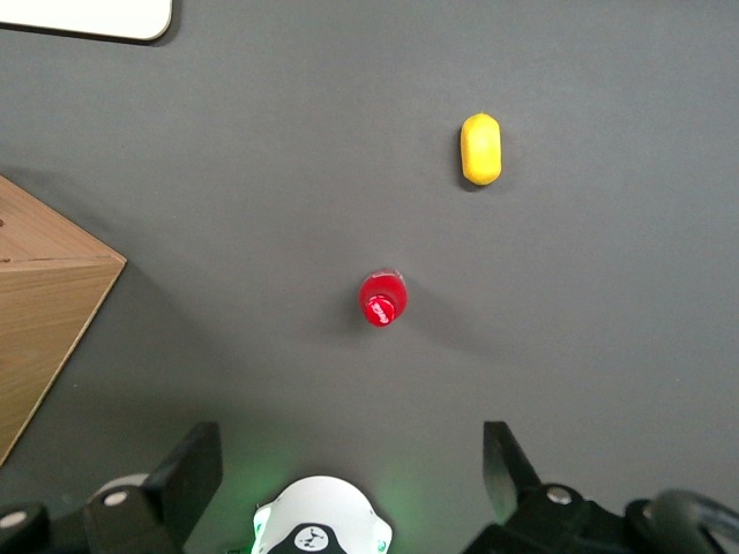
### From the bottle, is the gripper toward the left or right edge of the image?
left

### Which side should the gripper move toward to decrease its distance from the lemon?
right

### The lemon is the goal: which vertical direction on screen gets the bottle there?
up

